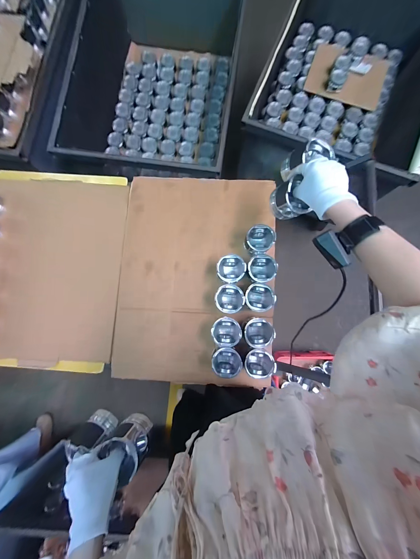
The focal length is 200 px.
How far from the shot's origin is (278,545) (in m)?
0.155

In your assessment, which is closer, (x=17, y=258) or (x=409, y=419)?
(x=409, y=419)

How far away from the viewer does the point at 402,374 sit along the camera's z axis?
22.6cm

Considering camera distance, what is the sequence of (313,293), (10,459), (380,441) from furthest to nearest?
(10,459) > (313,293) > (380,441)

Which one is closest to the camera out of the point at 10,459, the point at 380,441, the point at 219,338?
the point at 380,441

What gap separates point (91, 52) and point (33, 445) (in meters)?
2.148

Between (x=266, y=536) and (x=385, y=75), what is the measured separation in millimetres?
1795

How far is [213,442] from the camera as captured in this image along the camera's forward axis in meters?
0.251

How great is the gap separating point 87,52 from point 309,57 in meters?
1.201

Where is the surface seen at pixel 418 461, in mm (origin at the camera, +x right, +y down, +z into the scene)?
(149, 130, 145)

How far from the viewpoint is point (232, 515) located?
0.593ft

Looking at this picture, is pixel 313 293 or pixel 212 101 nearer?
pixel 313 293

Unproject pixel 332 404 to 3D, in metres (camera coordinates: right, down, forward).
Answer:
(0.133, 0.136, 0.220)

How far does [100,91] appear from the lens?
3.976 feet

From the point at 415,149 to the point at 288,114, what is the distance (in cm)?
63.0

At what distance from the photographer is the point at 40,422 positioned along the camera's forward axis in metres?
1.273

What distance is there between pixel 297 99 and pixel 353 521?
156.3 cm

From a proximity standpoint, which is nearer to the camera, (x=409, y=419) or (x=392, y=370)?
(x=409, y=419)

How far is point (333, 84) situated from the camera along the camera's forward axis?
105.7cm

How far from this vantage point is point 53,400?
137.2cm

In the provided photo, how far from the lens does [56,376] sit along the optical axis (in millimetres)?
1408

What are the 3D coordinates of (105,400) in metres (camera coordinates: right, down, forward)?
(-0.788, 0.909, 1.528)

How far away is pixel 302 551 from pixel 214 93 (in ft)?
5.545
